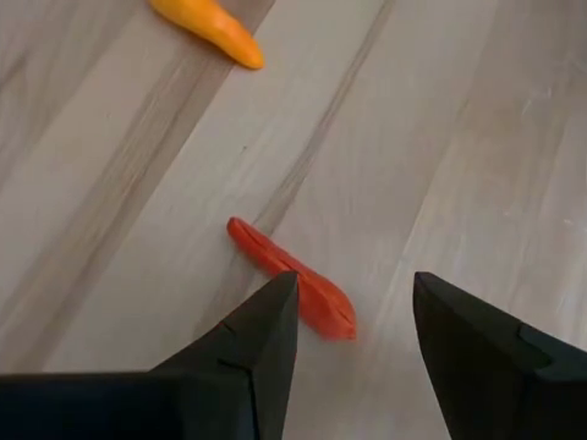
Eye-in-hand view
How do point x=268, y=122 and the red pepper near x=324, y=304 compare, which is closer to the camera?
The red pepper near x=324, y=304, it seems.
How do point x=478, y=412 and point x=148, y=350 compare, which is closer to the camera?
Point x=478, y=412, it seems.
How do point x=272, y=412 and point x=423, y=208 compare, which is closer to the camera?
Point x=272, y=412, it seems.
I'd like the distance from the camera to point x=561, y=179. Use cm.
Depth: 16.3 centimetres.
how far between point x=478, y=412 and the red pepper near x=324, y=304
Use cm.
About 6.8 centimetres apart.
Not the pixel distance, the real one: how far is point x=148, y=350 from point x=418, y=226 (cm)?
About 10.7 centimetres, straight-line.
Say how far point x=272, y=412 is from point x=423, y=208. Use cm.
Around 10.2 centimetres, point to point.
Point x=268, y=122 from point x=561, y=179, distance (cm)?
Somewhere around 12.7 centimetres.
